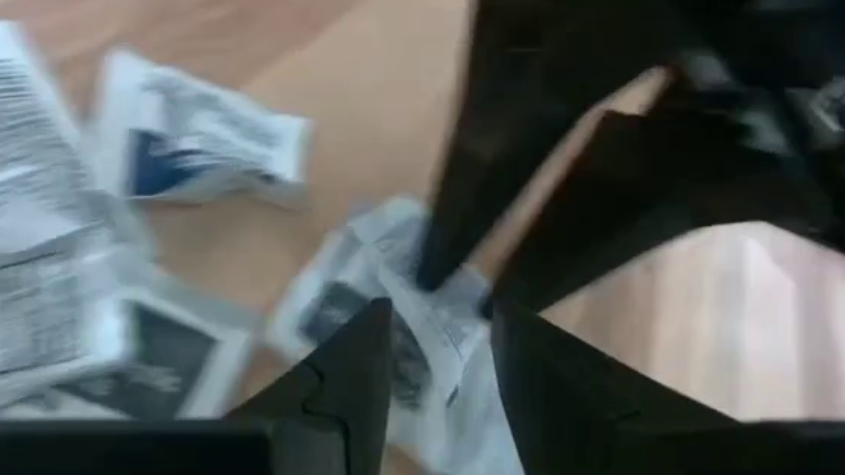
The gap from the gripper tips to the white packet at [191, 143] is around 71 millimetres.
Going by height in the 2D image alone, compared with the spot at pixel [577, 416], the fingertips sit higher.
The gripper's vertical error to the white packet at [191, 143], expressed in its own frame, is 35 millimetres up.
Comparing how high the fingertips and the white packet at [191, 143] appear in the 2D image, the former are lower.
